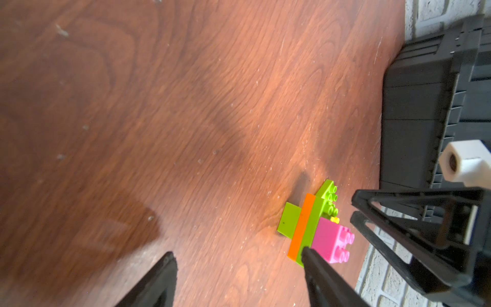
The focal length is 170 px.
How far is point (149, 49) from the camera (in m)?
0.09
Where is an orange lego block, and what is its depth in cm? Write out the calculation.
Location: (307, 206)
Edge pixels: (291, 258), (311, 194)
Size in the image = sqrt((311 - 291)^2 + (258 - 194)^2) = 67 px
Actual size ≈ 6.3 cm
Distance from the camera = focal length * actual size / size in the image = 170 * 6.3 / 67 = 16.0 cm
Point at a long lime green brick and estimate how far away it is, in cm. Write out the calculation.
Location: (290, 215)
Edge pixels: (284, 235), (294, 205)
Size in the image = sqrt((294 - 284)^2 + (235 - 205)^2) = 32 px
Actual size ≈ 3.2 cm
Distance from the camera = focal length * actual size / size in the image = 170 * 3.2 / 32 = 17.0 cm
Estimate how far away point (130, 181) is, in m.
0.09
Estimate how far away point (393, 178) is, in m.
0.44
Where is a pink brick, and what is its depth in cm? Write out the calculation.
Location: (333, 236)
Edge pixels: (314, 236), (345, 247)
Size in the image = sqrt((345 - 314)^2 + (247 - 236)^2) = 33 px
Actual size ≈ 3.0 cm
Distance from the camera = focal length * actual size / size in the image = 170 * 3.0 / 33 = 15.5 cm
